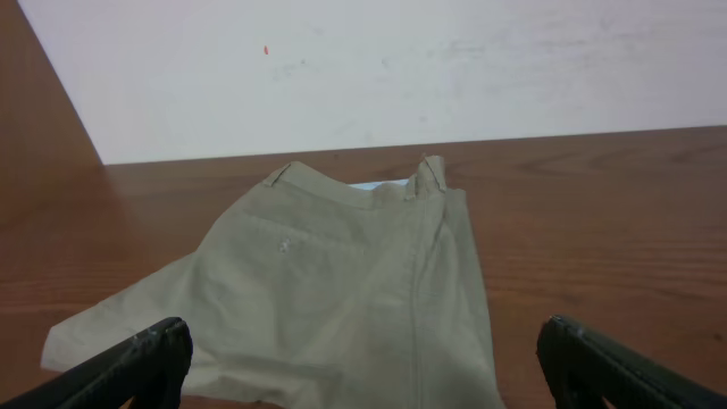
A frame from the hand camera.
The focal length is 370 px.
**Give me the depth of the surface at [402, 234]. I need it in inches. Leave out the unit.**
12.4

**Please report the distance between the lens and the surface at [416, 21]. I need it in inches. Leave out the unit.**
20.4

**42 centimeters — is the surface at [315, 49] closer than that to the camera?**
no

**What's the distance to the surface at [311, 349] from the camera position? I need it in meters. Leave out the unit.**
0.251

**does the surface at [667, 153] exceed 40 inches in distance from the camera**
no

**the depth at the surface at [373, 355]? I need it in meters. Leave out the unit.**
0.239

